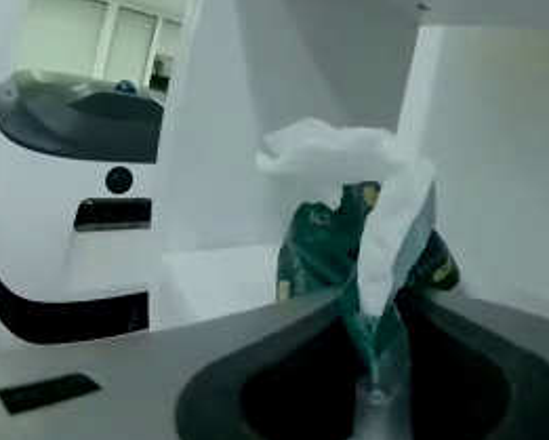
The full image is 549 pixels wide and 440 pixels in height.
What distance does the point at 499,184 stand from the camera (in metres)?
0.27

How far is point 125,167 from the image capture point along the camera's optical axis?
0.64m

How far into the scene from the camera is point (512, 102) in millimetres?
236

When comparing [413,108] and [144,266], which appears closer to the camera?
[413,108]

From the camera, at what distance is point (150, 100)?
633 millimetres

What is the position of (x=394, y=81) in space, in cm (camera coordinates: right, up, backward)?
(11.4, 13.6, -27.8)

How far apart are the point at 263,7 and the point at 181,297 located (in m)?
0.19

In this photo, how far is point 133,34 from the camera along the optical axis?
16.361 ft

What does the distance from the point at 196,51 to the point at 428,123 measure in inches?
10.58

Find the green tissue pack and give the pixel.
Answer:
(339, 245)

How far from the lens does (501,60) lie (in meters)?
0.23

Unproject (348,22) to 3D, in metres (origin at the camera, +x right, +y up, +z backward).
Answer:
(0.053, 0.161, -0.223)

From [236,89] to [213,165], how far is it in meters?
0.05

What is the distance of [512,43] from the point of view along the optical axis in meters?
0.22

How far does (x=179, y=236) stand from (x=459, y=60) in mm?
319

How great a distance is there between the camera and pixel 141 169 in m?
0.66

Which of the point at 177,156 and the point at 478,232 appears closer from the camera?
the point at 177,156

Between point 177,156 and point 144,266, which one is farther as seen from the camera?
point 144,266
